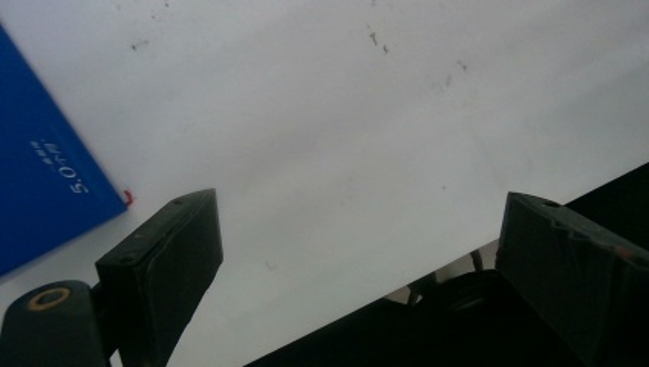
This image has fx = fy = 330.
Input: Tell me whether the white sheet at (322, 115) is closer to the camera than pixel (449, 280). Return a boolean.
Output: true
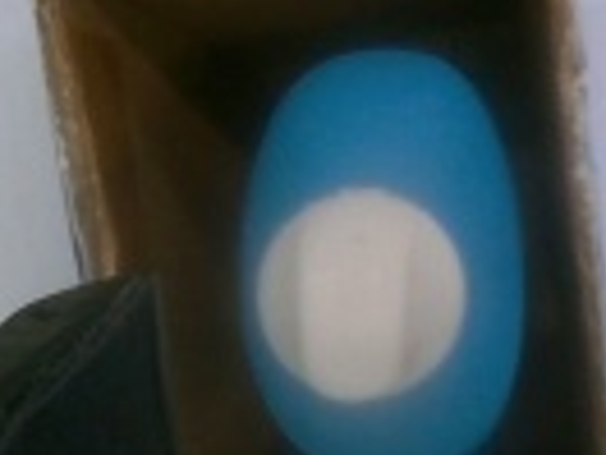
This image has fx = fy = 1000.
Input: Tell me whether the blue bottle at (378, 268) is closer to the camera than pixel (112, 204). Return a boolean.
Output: true
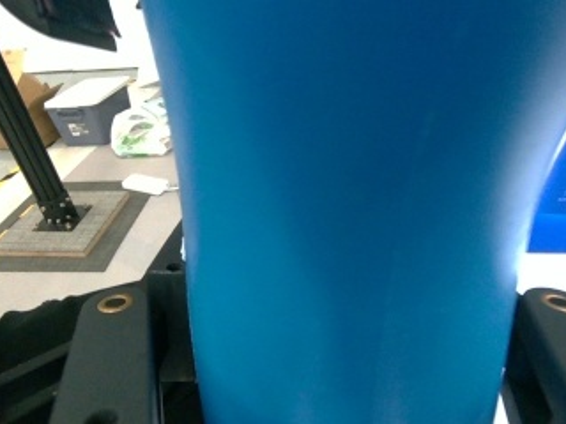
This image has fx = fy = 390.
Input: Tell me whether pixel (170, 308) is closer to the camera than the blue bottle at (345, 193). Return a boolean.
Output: false
